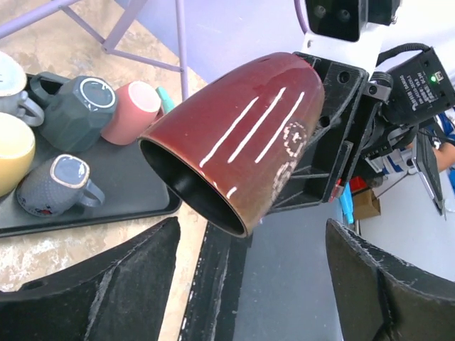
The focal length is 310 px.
Query: How far does the hand have to reach forward to get level with the grey mug at (57, 186)? Report lengths in m. Leave out the unit.
Result: 0.154
Query: how far forward along the gripper's pointing direction is the black tray at (141, 198) relative to the finger tips
Report lengths in m. Leave out the unit.
Result: 0.246
Query: How far is the grey mug at (57, 186) laterally from where the fingertips are? Report lengths in m. Leave out the unit. Count right as positive.
Result: -0.249
Query: How far do I shift left or right to line up with the black tray at (141, 198)? Report lengths in m. Leave out the unit. Use signs: + is right.
Result: -0.217
